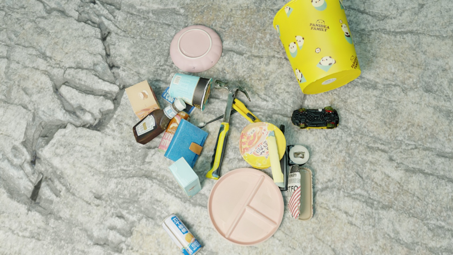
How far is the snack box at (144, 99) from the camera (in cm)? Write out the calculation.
Edge pixels: (135, 84), (148, 114)
Real size: about 10.8 cm
Apparent size = sqrt((148 - 135)^2 + (114 - 84)^2) = 33 px
Focal length: about 320 px
Depth = focal length * real size / apparent size = 320 * 10.8 / 33 = 104.7 cm
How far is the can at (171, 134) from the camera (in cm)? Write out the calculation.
Edge pixels: (185, 111), (158, 150)
Real size: about 15.2 cm
Apparent size = sqrt((185 - 158)^2 + (150 - 111)^2) = 47 px
Depth = focal length * real size / apparent size = 320 * 15.2 / 47 = 103.5 cm
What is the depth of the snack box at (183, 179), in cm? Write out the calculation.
Edge pixels: (174, 162), (197, 193)
Real size: about 11.2 cm
Apparent size = sqrt((197 - 174)^2 + (193 - 162)^2) = 39 px
Depth = focal length * real size / apparent size = 320 * 11.2 / 39 = 91.9 cm
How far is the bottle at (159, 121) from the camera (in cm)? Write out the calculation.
Edge pixels: (135, 138), (184, 102)
Real size: about 19.5 cm
Apparent size = sqrt((184 - 135)^2 + (138 - 102)^2) = 61 px
Depth = focal length * real size / apparent size = 320 * 19.5 / 61 = 102.3 cm
